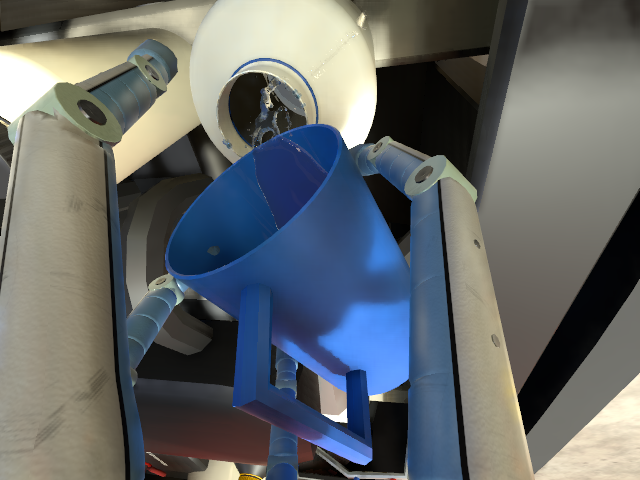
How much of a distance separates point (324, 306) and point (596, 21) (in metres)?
0.212

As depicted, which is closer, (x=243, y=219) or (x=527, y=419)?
(x=243, y=219)

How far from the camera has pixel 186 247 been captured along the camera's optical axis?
15.7 centimetres

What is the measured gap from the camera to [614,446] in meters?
1.946

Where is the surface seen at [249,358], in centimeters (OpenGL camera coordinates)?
(-2.2, -3.7, -9.2)

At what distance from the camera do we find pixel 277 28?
17.2 cm

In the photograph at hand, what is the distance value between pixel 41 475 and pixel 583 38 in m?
0.261

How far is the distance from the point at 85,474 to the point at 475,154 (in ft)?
0.834

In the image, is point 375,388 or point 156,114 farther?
point 156,114

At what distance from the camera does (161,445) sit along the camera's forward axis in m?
0.504

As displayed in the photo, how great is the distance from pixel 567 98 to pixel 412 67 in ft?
1.491

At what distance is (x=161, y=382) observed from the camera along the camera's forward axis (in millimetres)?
380

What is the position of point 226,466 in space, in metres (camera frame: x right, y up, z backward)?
(-0.257, -0.622, -0.818)

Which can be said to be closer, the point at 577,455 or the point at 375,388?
the point at 375,388

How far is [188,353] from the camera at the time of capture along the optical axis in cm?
39.6

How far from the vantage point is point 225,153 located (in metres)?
0.235

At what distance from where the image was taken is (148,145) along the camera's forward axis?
29.9 centimetres

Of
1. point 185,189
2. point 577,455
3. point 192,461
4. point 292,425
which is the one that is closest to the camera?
point 292,425

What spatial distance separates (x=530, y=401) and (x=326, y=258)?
573 mm

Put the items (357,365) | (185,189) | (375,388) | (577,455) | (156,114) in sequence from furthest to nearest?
1. (577,455)
2. (185,189)
3. (156,114)
4. (375,388)
5. (357,365)

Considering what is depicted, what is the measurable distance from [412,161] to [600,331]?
35.5 cm

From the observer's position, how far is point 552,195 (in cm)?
22.6

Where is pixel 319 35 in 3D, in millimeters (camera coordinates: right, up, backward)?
(0, 120, -175)
